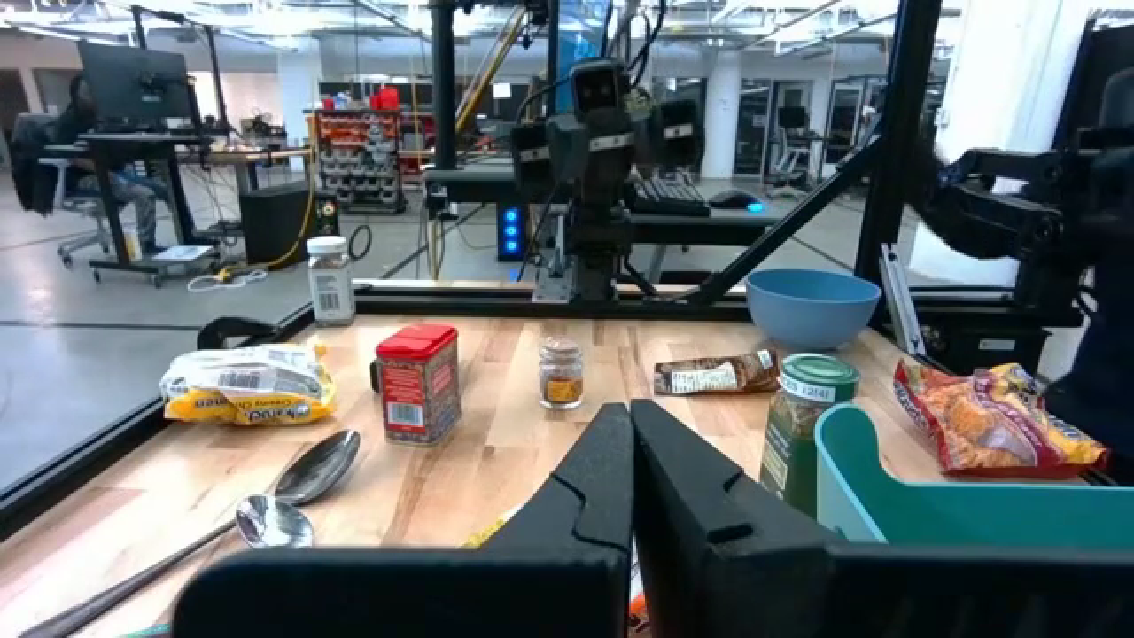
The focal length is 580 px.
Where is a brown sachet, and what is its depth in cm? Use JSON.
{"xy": [746, 373], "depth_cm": 55.3}
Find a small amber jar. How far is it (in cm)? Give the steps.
Location: (560, 353)
Edges: (560, 337), (560, 408)
Size in the image = 408 - 337 = 71 px
Actual size ≈ 6.4 cm
Distance = focal length × actual size / size in the image = 580 × 6.4 / 71 = 52.3 cm
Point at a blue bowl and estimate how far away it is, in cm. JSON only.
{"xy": [808, 303], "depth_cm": 61.8}
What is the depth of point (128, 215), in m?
4.41
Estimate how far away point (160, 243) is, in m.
4.56
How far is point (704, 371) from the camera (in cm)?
57.3
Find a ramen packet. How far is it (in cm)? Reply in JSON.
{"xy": [986, 422], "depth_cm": 42.3}
